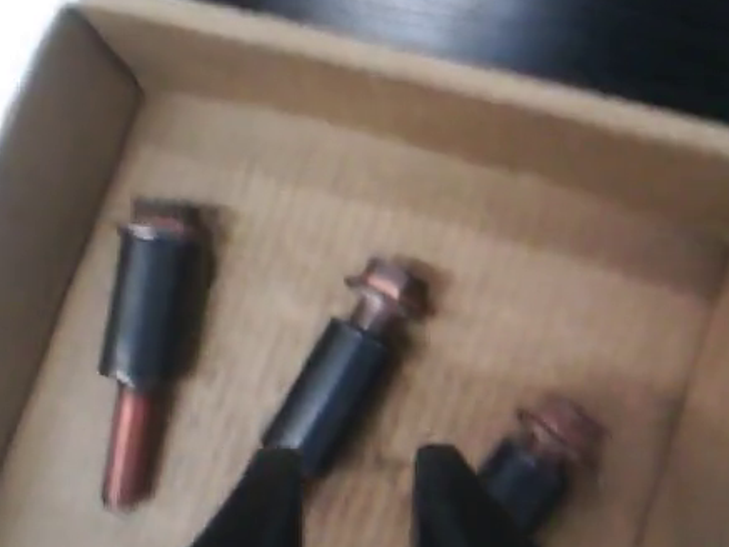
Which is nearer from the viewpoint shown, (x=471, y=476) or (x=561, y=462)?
(x=471, y=476)

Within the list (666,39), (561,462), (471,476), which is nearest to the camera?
(471,476)

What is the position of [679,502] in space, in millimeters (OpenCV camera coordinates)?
(65, 47, 169)

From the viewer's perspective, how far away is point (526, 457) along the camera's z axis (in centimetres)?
18.1

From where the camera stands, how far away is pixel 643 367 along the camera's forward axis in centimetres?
19.3

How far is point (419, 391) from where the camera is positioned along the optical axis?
199mm

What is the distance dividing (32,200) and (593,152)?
0.129 m

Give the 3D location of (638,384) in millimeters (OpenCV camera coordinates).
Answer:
(64, 26, 193)

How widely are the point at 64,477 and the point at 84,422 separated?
0.014m

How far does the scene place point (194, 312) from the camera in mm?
203

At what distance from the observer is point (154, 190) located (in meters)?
0.215

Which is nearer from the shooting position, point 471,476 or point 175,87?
point 471,476

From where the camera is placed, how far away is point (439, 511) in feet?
0.313

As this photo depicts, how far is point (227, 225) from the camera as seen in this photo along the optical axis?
212 mm

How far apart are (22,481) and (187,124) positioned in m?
0.101

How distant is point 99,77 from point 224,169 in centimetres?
3.7

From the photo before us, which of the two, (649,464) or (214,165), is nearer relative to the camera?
(649,464)

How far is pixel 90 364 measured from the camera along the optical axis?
21.0cm

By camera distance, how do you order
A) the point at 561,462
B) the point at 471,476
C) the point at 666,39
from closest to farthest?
the point at 471,476 < the point at 561,462 < the point at 666,39

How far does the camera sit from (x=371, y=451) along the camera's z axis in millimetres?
198

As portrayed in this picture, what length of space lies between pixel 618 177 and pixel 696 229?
24 mm

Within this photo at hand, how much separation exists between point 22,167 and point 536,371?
12.9cm

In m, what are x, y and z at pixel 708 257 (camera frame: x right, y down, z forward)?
(0.080, -0.004, 0.193)
